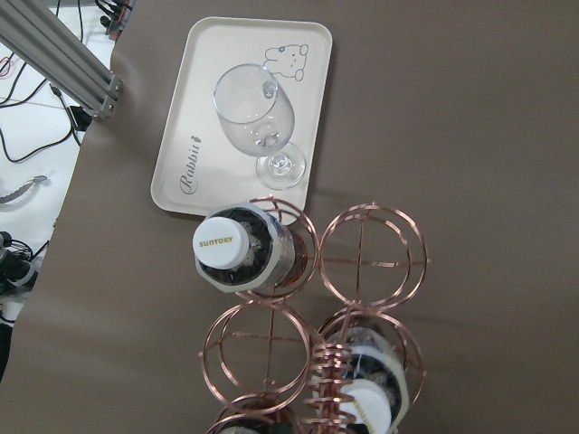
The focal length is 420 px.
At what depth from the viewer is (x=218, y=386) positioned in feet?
1.745

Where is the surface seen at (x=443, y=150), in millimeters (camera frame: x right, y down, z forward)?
(204, -91, 557)

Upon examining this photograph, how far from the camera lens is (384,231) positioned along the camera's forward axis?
1.787 feet

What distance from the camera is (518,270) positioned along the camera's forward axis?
51.3 cm

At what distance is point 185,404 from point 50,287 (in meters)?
0.251

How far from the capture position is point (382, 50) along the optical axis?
600mm

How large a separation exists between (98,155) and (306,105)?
0.315 meters

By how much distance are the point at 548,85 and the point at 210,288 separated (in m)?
0.524

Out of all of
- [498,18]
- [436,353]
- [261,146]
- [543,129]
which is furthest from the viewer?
[498,18]

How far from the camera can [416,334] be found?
1.682 ft

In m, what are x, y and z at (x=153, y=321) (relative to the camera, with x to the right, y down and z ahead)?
(-0.181, 0.135, 0.559)

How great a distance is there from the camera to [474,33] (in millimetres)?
587

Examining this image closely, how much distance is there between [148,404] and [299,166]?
367 mm

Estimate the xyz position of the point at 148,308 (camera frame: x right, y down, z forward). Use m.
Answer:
(-0.189, 0.120, 0.563)

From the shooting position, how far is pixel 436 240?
53.4 cm

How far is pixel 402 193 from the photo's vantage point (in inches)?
21.74

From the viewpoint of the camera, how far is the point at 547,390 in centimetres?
48.1

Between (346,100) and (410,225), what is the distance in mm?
196

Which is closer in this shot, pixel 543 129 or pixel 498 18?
pixel 543 129

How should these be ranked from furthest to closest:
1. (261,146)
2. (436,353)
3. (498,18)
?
(498,18) → (436,353) → (261,146)

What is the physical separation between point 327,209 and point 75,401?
41.7 centimetres

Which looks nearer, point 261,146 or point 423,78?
point 261,146

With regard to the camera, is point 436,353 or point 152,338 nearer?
point 436,353
